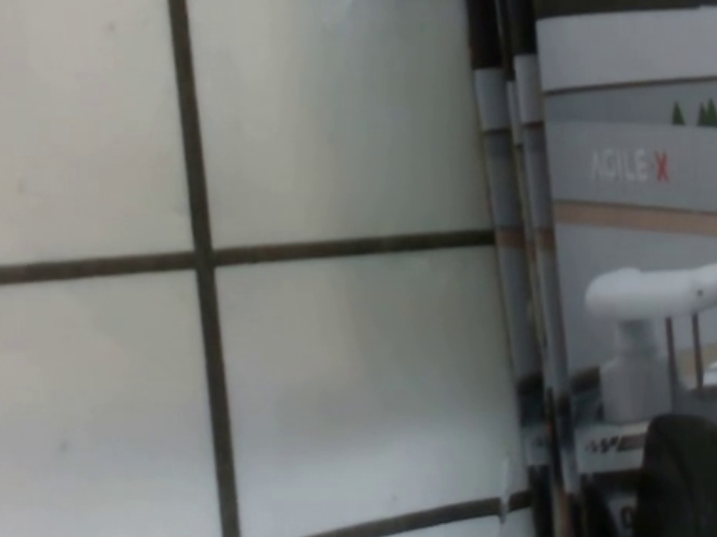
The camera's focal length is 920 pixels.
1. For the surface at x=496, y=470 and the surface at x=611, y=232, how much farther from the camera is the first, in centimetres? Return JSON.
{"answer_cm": 3.7}
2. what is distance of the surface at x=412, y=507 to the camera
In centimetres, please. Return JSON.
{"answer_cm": 22.2}
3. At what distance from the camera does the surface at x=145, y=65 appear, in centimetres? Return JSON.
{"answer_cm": 20.4}
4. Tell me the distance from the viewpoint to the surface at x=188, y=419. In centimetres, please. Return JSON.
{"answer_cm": 20.3}
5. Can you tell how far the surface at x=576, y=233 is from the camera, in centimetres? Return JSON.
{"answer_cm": 19.5}
